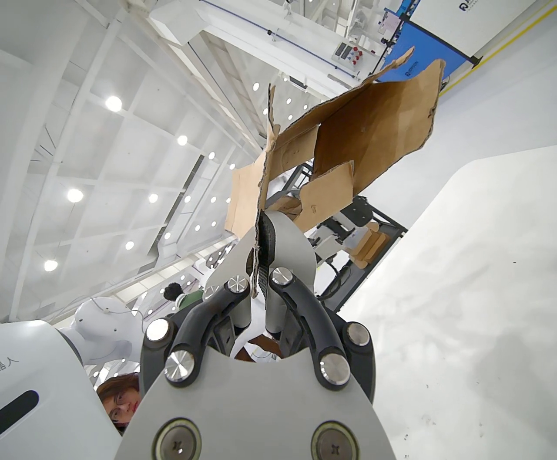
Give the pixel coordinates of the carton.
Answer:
(370, 131)

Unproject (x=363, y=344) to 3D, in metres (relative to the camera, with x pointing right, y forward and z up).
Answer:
(0.032, 0.067, -0.039)

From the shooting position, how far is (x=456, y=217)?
14.58 inches

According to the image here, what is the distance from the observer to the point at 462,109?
1.956 metres

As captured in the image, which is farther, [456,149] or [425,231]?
[456,149]

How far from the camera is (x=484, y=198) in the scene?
1.070 feet

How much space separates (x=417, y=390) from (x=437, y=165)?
2324 millimetres

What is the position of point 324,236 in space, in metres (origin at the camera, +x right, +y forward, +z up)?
(0.093, 0.339, -0.018)

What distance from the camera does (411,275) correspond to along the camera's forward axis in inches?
15.68

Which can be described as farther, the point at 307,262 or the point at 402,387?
the point at 402,387

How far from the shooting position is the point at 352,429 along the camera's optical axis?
0.047 meters

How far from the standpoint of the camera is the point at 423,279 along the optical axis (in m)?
0.364

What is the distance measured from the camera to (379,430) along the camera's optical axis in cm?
4.7

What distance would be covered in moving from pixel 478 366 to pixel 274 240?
0.290m

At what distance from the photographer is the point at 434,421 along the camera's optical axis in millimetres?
211

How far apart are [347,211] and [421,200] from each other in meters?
1.985

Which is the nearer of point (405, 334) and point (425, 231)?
point (405, 334)
